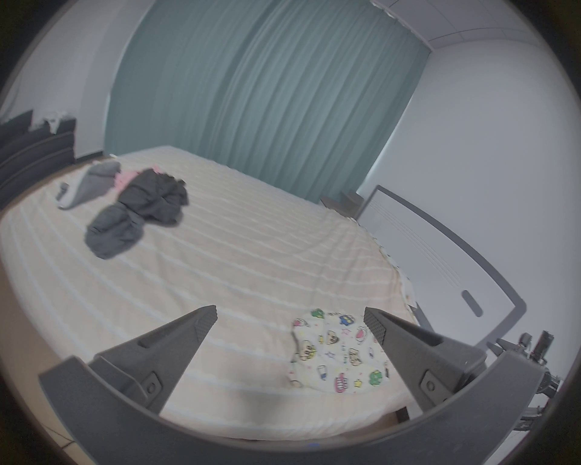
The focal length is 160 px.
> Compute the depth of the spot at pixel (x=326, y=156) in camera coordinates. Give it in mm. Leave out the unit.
1568
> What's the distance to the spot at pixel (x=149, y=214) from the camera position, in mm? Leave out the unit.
393
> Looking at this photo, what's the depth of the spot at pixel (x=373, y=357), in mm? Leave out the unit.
333
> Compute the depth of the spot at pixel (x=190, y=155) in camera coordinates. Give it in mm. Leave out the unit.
1116
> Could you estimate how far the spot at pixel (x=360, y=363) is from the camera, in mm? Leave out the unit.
305
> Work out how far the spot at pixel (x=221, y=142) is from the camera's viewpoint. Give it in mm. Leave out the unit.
1401
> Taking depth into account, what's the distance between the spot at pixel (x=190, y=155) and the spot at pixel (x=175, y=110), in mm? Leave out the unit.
693
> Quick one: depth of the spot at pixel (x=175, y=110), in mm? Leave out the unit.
1139
